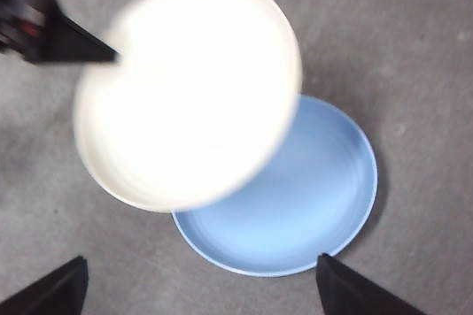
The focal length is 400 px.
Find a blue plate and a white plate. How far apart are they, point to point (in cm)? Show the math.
Blue plate: pixel (301, 204), depth ~ 38.7 cm
White plate: pixel (187, 89), depth ~ 34.0 cm
Offset in the image plane ~ 14.9 cm
Depth offset = 38.7 - 34.0 = 4.7 cm
Straight-line distance = sqrt(offset in the image plane**2 + depth offset**2) = sqrt(14.9**2 + 4.7**2) = 15.6 cm
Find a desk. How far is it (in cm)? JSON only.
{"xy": [407, 67], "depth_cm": 43.7}
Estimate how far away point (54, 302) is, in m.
0.10
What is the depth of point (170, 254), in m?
0.40
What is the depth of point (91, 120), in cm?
36.0
